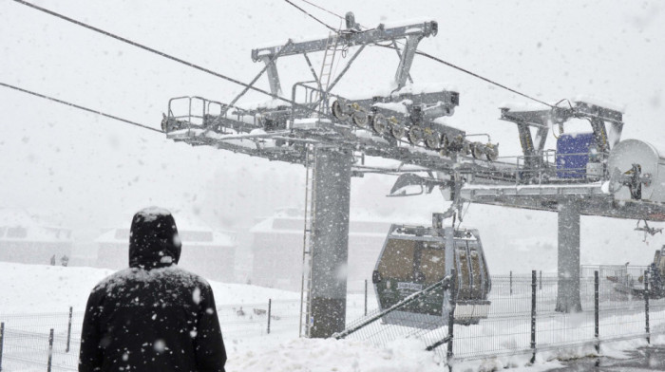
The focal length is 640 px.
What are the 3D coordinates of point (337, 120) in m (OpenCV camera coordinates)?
(0.13, -1.60, 15.39)

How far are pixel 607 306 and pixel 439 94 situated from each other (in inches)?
297

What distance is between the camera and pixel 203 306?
3408 mm

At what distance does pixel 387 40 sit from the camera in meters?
18.0

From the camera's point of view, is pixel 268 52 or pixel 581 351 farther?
pixel 268 52

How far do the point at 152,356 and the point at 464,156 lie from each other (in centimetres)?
1858

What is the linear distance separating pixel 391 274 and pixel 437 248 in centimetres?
146

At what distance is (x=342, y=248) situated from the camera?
17.6 m

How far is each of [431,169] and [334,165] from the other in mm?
5537

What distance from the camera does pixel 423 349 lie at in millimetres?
10867

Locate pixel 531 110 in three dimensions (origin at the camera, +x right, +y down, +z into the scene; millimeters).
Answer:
(8529, -3237, 27297)

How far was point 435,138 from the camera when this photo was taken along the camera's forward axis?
1916 cm

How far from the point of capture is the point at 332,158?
17688 millimetres

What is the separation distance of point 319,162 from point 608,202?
1293 centimetres

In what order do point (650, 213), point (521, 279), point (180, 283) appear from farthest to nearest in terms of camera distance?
1. point (650, 213)
2. point (521, 279)
3. point (180, 283)

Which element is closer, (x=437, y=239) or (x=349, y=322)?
(x=437, y=239)

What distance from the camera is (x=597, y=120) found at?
25234 mm

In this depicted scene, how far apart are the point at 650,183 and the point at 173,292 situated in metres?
21.8

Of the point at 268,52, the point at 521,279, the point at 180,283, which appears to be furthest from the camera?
the point at 268,52

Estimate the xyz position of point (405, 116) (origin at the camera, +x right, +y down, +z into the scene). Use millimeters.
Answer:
(2109, -2026, 18484)

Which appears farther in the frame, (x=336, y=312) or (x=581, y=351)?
(x=336, y=312)

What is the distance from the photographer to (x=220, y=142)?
18.1 metres

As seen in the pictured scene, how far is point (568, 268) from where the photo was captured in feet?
83.5
